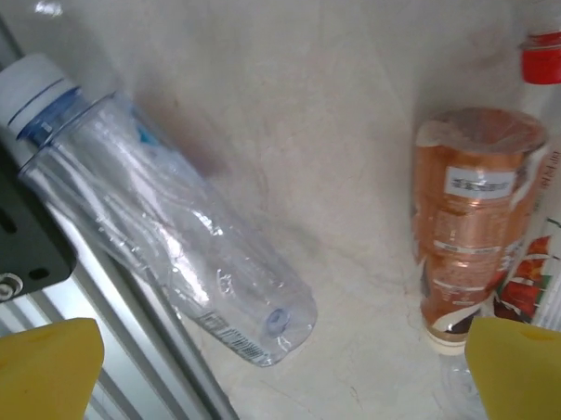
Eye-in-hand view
The forward offset of the red cap at [553, 56] from the gripper's fingertips along the gripper's pointing direction is 10.5 centimetres.
The lateral and vertical move bringing the gripper in line with the red cap at [553, 56] is 12.1 centimetres right and 5.9 centimetres up.
